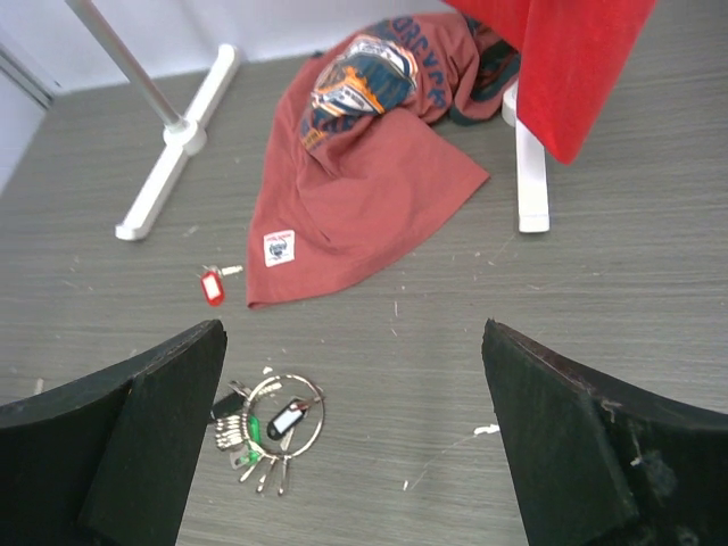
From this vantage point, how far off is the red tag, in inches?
21.6 inches
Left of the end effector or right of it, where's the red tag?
left
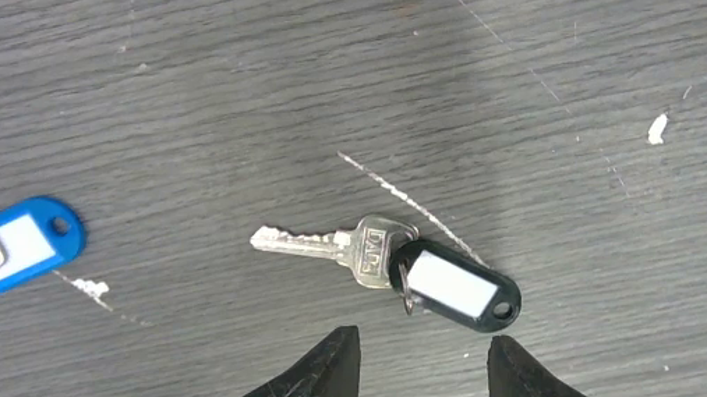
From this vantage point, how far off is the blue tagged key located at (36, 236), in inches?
6.6 inches
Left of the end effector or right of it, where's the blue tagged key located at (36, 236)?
left
